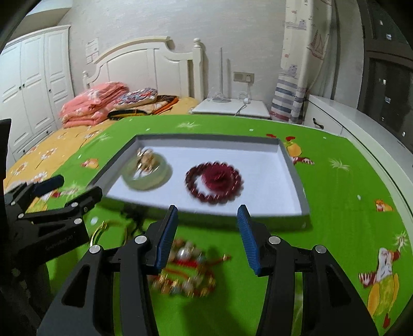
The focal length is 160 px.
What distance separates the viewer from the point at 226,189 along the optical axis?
0.683 feet

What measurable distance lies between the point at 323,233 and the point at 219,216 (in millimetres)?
138

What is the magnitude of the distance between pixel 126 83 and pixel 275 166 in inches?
67.01

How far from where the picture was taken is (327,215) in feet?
0.554

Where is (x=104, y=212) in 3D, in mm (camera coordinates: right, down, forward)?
(-148, 60, 189)

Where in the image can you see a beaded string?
[186,274]

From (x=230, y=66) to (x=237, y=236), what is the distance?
1.353 metres

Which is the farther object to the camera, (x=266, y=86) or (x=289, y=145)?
(x=266, y=86)

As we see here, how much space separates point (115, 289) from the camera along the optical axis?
4.31 inches

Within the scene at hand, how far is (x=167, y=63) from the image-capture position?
1.156 metres

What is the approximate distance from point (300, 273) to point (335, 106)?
720 millimetres

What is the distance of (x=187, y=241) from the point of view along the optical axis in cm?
15.9

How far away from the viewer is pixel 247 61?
1065mm

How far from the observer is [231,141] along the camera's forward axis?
0.945ft

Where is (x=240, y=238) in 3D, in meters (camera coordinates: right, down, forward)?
(0.036, 0.074, 0.161)

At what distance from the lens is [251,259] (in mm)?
74

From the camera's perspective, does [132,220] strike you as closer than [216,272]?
No

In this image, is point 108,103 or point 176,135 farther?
point 108,103
